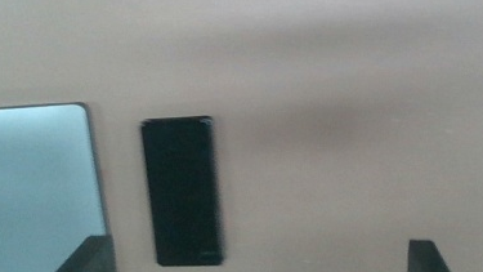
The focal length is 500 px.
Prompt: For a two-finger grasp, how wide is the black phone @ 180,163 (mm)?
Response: 71

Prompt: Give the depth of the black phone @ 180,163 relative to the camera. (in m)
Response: 0.501

